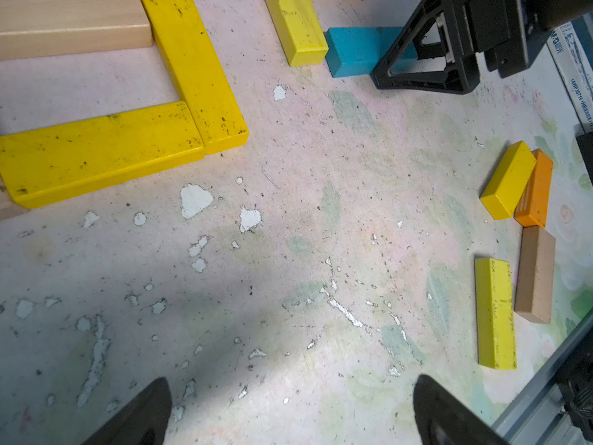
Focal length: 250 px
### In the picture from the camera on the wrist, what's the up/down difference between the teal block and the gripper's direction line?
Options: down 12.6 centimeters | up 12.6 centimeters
up 12.6 centimeters

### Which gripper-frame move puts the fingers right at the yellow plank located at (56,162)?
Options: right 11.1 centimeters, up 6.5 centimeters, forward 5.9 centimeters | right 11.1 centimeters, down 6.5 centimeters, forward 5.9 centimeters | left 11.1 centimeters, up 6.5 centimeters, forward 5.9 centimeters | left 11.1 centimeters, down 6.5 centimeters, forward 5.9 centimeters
left 11.1 centimeters, up 6.5 centimeters, forward 5.9 centimeters

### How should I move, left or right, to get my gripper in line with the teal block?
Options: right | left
right

